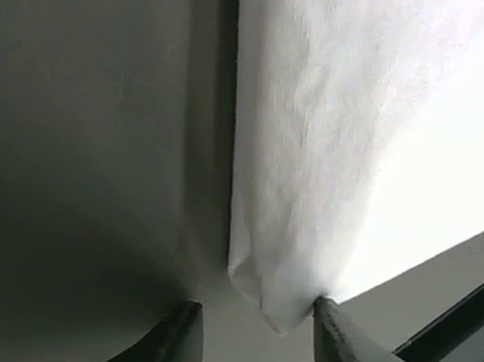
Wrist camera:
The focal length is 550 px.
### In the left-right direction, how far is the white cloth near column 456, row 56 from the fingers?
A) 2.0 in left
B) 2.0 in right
B

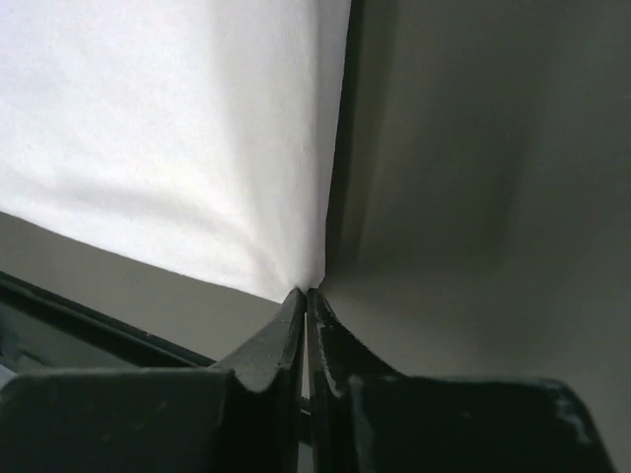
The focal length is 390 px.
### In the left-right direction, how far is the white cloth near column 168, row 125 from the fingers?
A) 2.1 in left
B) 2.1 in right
A

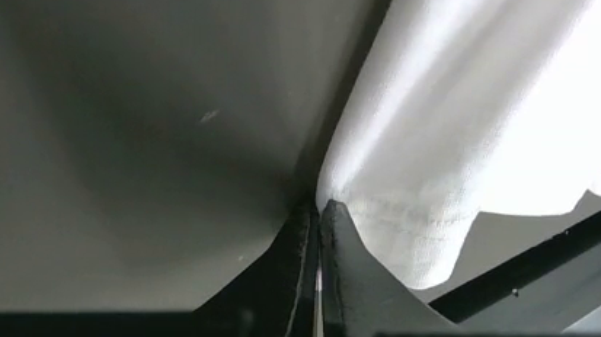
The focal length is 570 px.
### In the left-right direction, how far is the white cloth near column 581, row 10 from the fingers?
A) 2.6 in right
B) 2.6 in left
A

